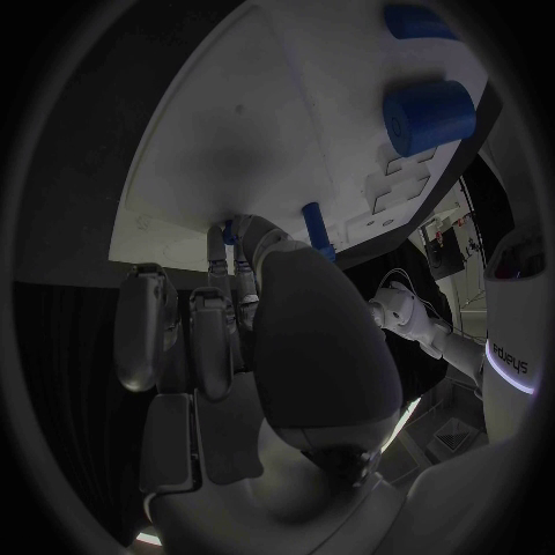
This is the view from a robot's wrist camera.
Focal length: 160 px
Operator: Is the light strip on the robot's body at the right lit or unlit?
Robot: Lit
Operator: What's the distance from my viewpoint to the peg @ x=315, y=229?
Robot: Maybe 12.4 cm.
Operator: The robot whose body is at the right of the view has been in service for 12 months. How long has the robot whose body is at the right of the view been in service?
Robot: It has been in service for 12 months.
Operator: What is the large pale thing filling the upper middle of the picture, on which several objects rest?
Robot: It is a table or work surface.
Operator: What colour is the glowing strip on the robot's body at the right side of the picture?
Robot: The glowing strip is a whitish purple.
